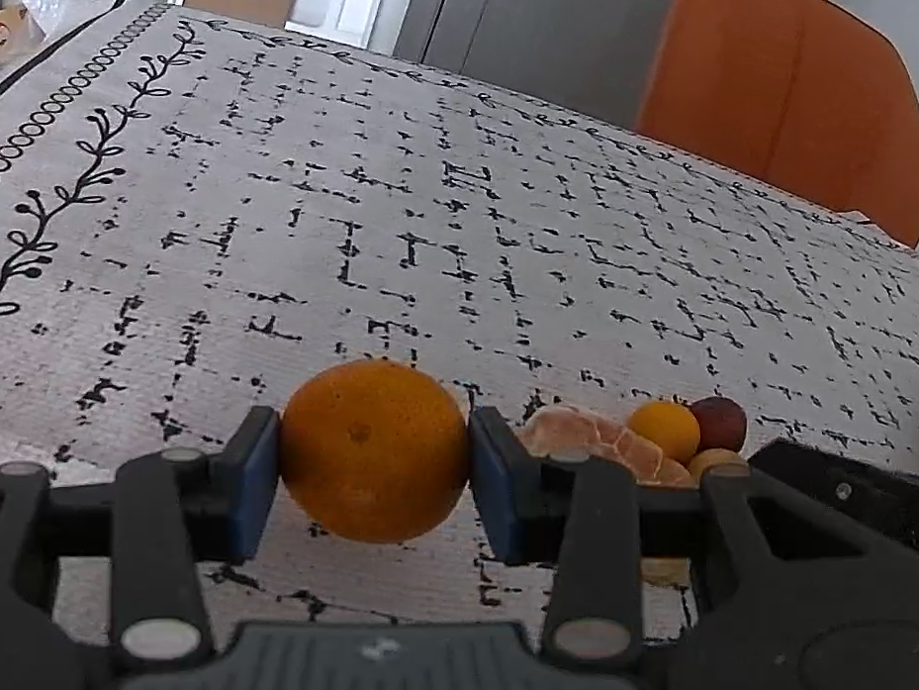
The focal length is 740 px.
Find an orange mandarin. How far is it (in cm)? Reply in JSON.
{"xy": [374, 451], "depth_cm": 12.7}
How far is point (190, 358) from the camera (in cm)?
20.3
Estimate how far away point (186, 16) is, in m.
0.434
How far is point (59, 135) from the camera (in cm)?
28.2
